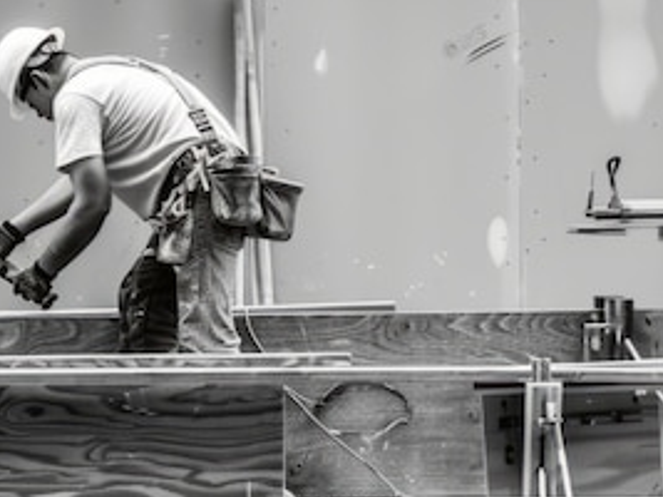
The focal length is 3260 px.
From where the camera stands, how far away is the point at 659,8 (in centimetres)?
1648

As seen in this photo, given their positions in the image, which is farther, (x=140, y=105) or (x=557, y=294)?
(x=557, y=294)

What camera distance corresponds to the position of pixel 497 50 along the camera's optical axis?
16336mm

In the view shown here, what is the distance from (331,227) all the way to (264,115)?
0.65 metres

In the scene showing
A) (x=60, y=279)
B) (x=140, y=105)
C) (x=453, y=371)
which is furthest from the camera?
(x=60, y=279)

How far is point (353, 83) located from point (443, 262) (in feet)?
3.30

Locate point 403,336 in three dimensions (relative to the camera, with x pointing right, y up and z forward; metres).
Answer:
(0.27, -0.33, 12.16)

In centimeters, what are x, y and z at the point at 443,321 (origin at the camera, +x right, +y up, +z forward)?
(42, -27, 1211)

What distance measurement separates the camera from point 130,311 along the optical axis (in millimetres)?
12053

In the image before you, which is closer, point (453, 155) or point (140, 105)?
point (140, 105)

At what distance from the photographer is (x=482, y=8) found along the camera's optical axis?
53.5 feet

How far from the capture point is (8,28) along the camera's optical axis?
51.4 feet

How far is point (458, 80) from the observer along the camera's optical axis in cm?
1630

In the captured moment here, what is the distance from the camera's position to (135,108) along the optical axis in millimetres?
11734

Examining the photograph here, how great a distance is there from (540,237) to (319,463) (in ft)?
18.7

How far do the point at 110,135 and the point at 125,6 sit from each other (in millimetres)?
4205

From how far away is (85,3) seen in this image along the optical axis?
1586 centimetres

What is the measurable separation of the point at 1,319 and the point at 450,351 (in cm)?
166

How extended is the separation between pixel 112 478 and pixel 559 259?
8.57 m

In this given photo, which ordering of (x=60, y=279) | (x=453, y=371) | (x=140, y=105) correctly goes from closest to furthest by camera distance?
(x=453, y=371)
(x=140, y=105)
(x=60, y=279)

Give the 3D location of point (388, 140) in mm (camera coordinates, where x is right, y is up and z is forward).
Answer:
(286, 540, 16292)

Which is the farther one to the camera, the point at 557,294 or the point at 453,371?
the point at 557,294

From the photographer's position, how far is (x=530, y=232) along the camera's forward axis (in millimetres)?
16415
